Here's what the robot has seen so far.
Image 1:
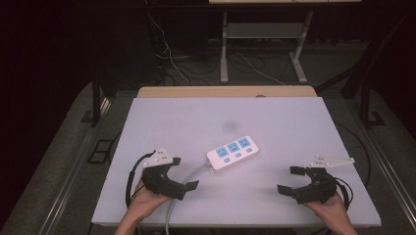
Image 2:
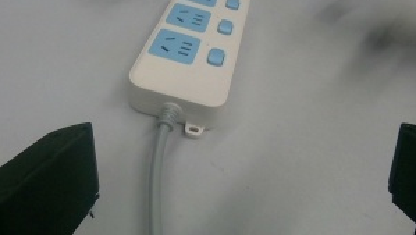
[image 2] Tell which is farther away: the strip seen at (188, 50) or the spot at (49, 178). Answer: The strip seen at (188, 50) is the more distant one.
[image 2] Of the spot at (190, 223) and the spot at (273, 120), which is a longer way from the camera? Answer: I think the spot at (273, 120).
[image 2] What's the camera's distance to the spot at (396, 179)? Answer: 7.3 cm.
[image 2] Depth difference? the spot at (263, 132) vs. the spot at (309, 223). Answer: That's about 3.9 cm.
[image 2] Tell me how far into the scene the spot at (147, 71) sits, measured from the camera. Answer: Approximately 21.1 cm.
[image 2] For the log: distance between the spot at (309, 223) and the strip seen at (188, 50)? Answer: About 14.8 cm, straight-line.
